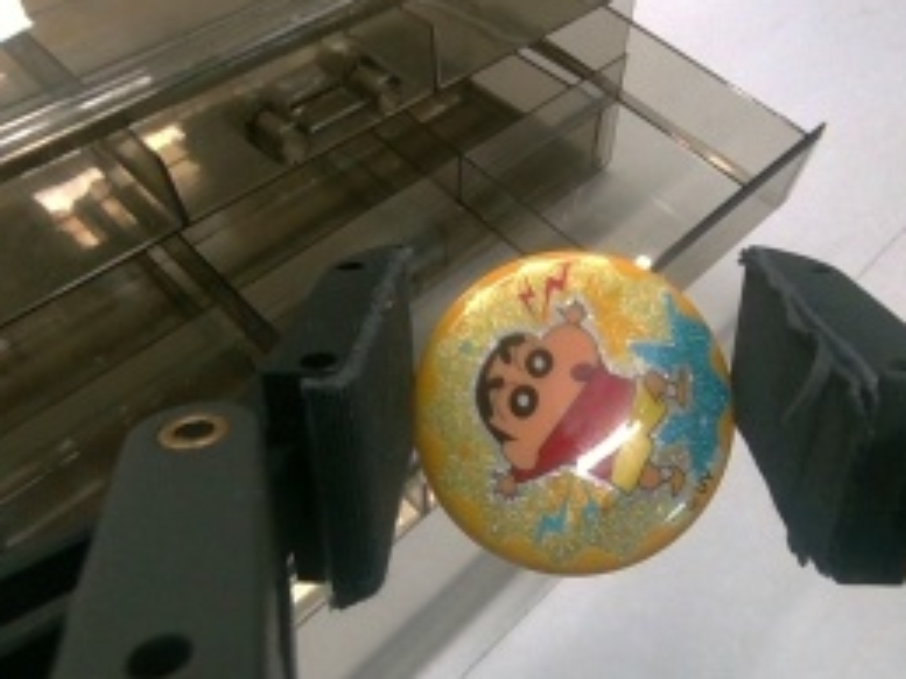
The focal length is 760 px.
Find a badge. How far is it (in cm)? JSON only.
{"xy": [571, 379], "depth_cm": 10.1}
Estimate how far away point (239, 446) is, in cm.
7.3
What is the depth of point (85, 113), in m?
0.129
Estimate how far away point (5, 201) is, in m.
0.127
